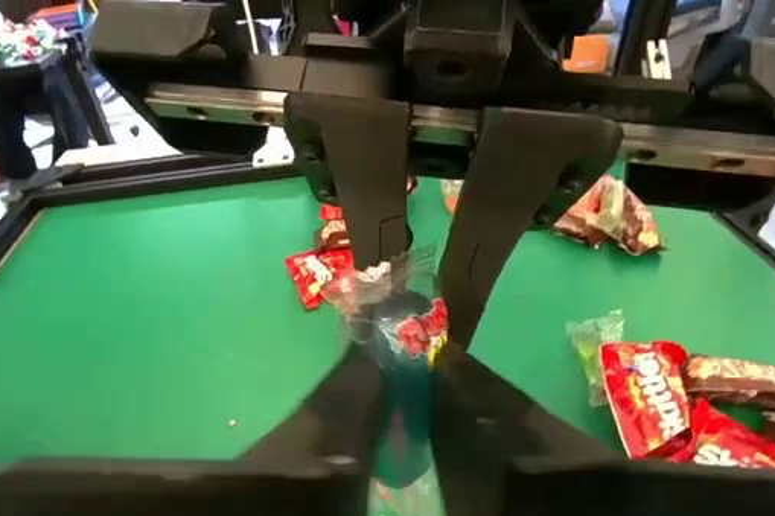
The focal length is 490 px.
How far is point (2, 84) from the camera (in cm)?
200.3
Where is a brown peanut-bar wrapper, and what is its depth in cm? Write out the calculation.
Pixel: (723, 379)
Edges: (747, 403), (754, 363)
Size in pixels = sqrt((754 - 747)^2 + (403 - 363)^2) = 41 px
True size: about 2.5 cm
Depth = focal length * true size / size in pixels = 490 * 2.5 / 41 = 29.9 cm
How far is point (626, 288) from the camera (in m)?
0.394
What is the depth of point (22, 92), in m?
2.025
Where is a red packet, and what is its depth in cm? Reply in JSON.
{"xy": [643, 379], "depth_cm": 29.0}
